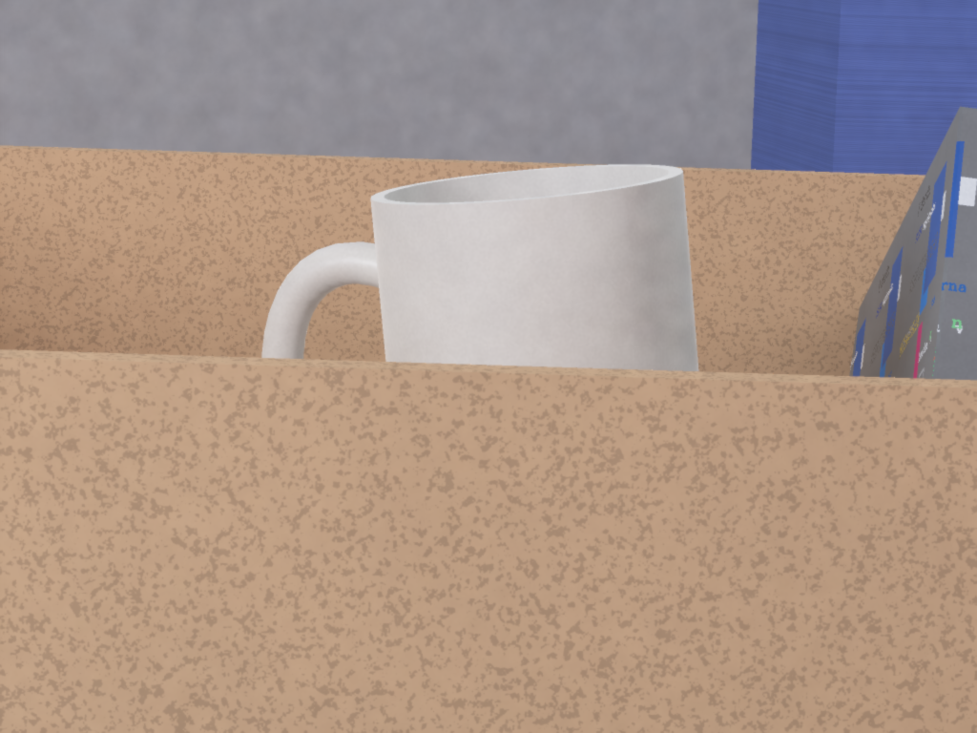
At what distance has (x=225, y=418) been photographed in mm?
498

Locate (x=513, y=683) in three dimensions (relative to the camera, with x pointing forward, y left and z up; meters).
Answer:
(0.505, -0.004, -0.052)

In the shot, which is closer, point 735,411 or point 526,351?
point 735,411

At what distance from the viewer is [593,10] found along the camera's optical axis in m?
4.141

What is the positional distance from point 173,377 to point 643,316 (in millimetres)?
189

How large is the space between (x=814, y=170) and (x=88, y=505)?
1.591 m

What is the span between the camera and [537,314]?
0.658 metres

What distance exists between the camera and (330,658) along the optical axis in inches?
19.86

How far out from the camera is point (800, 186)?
2.906 feet

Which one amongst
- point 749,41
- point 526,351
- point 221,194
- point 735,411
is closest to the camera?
point 735,411

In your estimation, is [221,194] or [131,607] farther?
[221,194]

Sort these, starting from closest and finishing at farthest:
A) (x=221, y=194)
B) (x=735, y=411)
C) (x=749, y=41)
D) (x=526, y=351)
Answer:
1. (x=735, y=411)
2. (x=526, y=351)
3. (x=221, y=194)
4. (x=749, y=41)

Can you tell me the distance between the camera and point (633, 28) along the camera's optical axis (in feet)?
13.677

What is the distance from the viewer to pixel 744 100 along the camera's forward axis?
13.960 feet

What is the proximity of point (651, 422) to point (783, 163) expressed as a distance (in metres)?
1.650

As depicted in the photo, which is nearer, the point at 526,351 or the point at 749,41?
the point at 526,351

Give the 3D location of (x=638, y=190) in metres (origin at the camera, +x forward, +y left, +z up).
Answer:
(0.663, -0.033, 0.038)

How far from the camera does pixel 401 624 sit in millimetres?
504

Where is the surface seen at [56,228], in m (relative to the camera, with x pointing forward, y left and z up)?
(0.887, 0.125, 0.040)

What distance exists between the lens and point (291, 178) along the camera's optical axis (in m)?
0.885

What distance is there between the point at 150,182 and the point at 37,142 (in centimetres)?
301.9

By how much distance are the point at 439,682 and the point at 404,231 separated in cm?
18.3

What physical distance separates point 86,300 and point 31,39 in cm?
300.5
